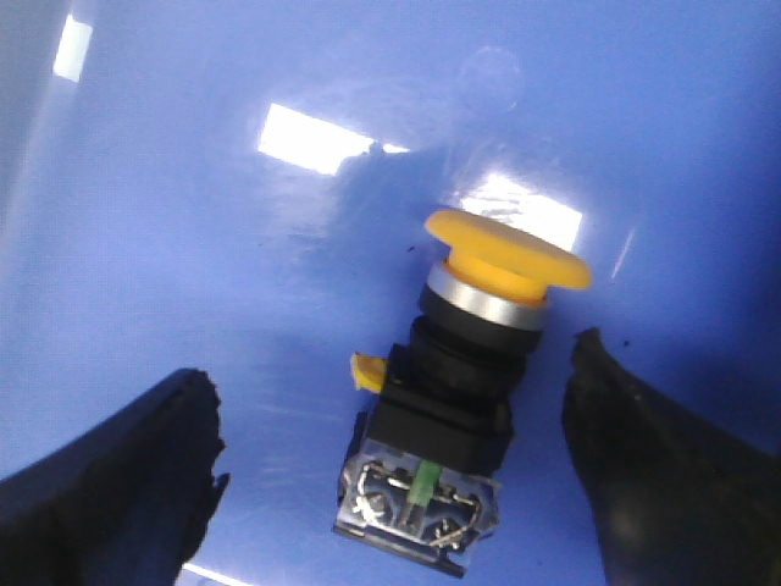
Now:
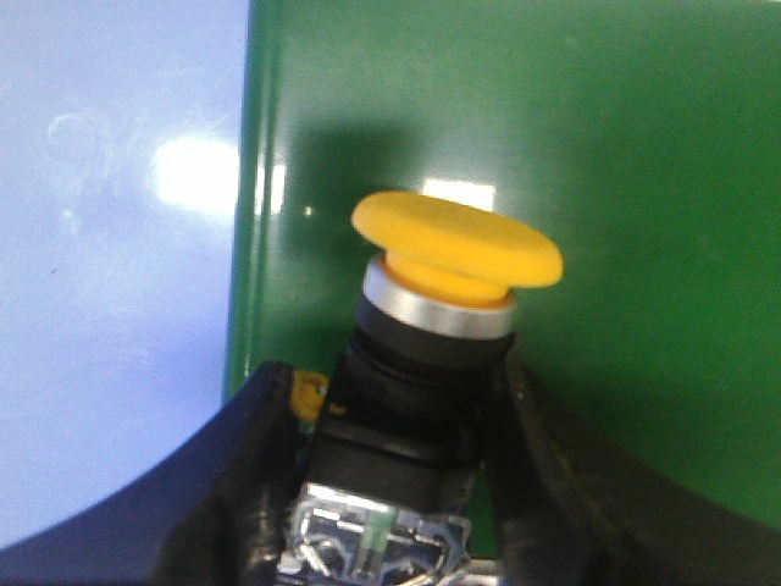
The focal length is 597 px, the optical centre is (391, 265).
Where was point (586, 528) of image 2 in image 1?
on the gripper
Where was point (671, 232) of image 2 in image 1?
out of view
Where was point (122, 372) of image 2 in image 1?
hidden
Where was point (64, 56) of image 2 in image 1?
out of view
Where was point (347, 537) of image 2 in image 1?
moved
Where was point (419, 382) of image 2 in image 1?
moved
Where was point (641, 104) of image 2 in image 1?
out of view
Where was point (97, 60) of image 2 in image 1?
out of view
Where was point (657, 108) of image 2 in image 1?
out of view
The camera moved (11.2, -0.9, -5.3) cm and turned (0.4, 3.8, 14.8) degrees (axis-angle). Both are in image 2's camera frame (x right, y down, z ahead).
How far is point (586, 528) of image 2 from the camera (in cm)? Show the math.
In image 1: it moves with the camera, so can't triangulate
Estimated depth ≈ 7.3 cm
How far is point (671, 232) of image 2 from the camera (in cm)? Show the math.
In image 1: out of view, so can't triangulate
Estimated depth ≈ 15.6 cm
